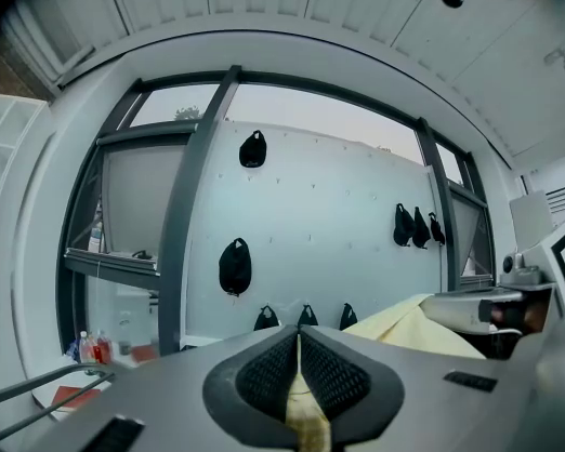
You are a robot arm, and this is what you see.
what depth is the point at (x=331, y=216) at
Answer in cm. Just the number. 83.9
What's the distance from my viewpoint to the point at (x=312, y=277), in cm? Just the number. 75.1
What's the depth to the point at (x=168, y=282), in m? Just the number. 0.599
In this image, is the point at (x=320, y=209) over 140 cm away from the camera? nope
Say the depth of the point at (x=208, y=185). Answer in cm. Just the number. 81.7
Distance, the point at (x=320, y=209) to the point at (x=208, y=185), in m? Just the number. 0.598
